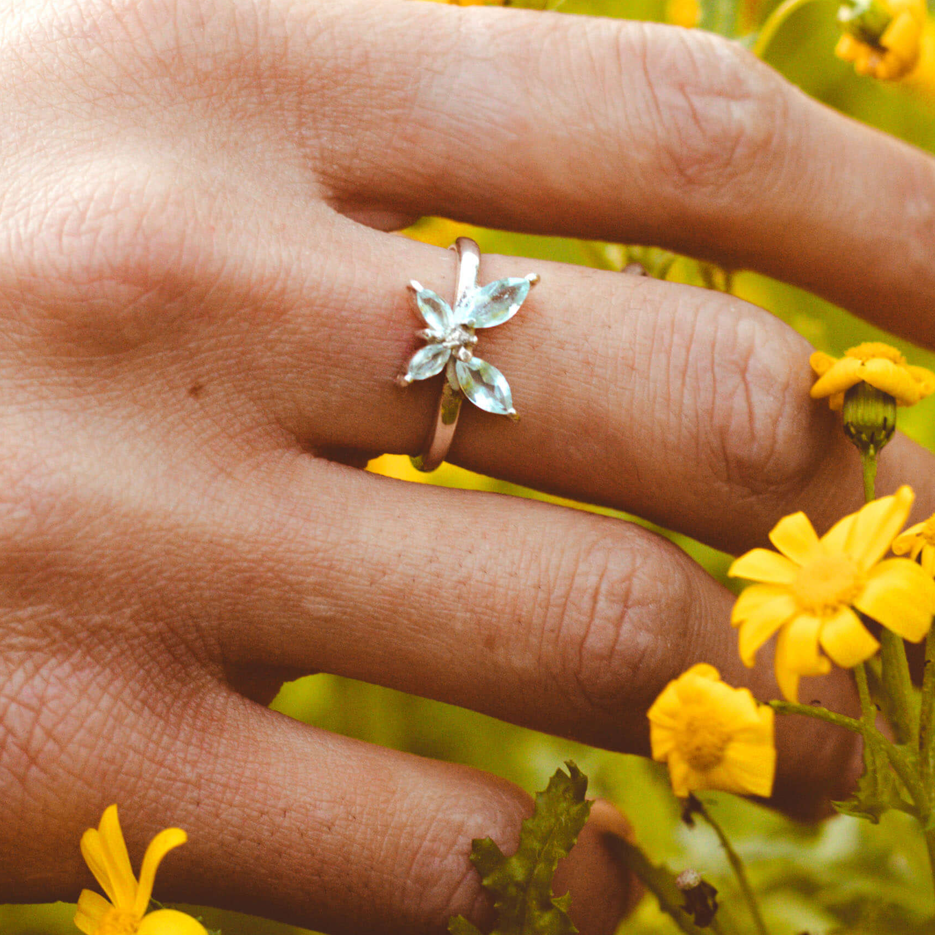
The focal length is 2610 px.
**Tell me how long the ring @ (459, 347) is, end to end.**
21 millimeters

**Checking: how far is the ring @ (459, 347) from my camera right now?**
242 millimeters

